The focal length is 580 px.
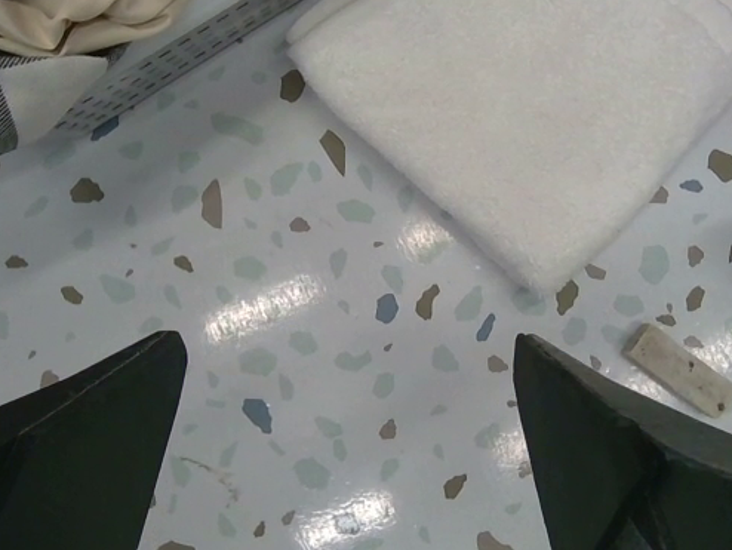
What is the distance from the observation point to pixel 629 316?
303mm

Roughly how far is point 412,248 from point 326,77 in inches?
3.90

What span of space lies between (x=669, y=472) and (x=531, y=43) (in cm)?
25.6

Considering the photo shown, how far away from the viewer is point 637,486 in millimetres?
80

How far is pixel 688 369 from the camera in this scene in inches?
11.37

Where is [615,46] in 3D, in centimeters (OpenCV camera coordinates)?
(12.4, -11.3, 27.7)

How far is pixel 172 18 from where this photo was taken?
208 mm

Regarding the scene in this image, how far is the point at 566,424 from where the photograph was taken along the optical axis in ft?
0.354

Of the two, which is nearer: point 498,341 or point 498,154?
point 498,154

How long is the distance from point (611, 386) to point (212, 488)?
261mm

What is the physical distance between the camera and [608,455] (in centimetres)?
9.0

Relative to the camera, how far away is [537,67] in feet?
0.922

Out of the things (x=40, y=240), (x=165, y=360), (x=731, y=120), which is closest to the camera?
(x=165, y=360)

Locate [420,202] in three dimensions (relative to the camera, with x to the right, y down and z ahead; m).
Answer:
(0.030, -0.040, 0.314)

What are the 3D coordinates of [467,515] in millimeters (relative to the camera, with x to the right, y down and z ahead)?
(53, 125, 304)

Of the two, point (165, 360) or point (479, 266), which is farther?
point (479, 266)

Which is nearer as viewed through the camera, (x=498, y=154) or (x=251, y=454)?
(x=498, y=154)

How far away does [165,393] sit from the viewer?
136mm

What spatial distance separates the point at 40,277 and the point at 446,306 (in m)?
0.227

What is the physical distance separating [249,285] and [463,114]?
145 mm

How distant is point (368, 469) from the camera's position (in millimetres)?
309

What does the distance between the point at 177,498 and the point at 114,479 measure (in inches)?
8.93

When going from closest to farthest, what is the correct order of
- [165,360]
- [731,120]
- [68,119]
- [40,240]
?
[165,360]
[68,119]
[731,120]
[40,240]
